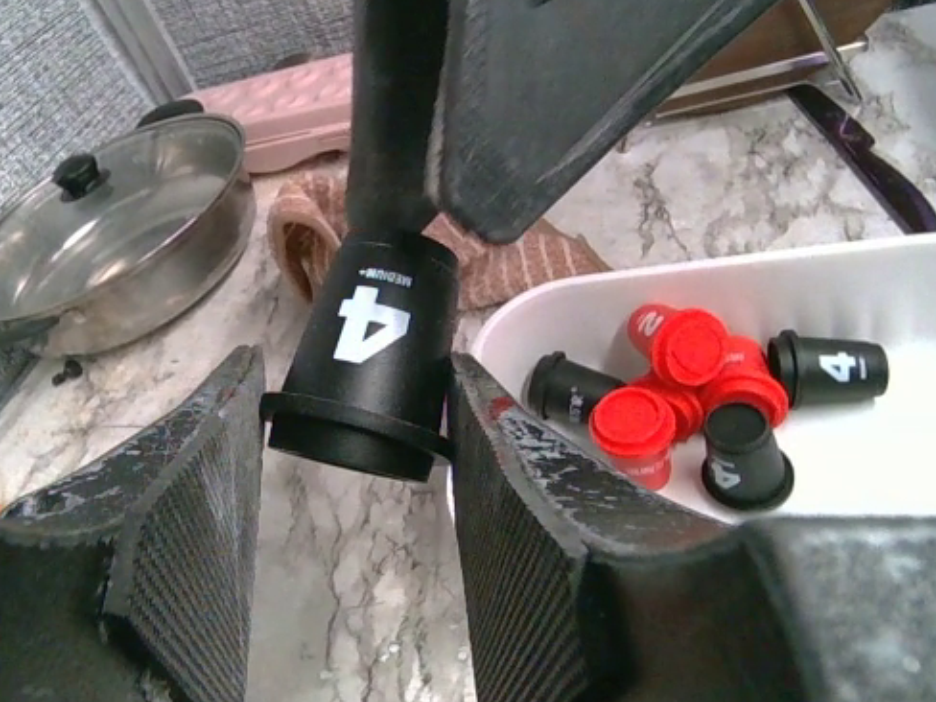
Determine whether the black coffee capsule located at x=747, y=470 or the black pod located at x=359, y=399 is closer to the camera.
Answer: The black pod.
